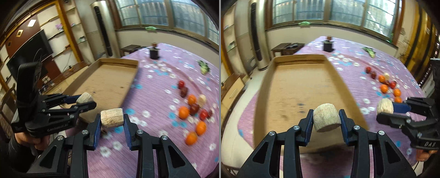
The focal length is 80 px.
camera range to the tray @ 109,82 - 311 millimetres
point 76,37/point 158,83 farther from lens - point 76,37
depth gap point 156,86 vs point 183,94 - 66 millimetres
deeper of point 119,25 and point 98,23 - point 119,25
direct distance point 98,23–the tray @ 109,82 - 1865 millimetres
